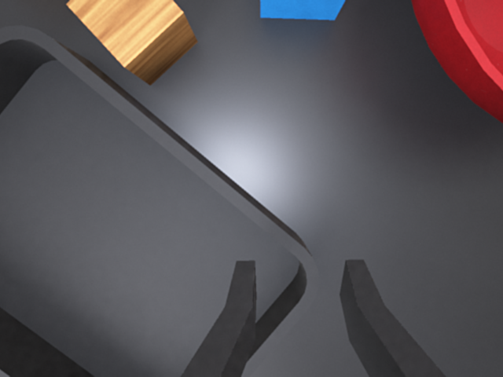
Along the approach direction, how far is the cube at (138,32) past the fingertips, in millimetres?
57 mm
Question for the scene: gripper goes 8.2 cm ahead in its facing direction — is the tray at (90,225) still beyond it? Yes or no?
no
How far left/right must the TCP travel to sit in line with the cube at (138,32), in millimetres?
61 mm left
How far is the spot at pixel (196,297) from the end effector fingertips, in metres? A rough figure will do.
0.07 m
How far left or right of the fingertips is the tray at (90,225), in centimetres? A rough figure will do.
10 cm left
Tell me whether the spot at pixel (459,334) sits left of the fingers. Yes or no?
no
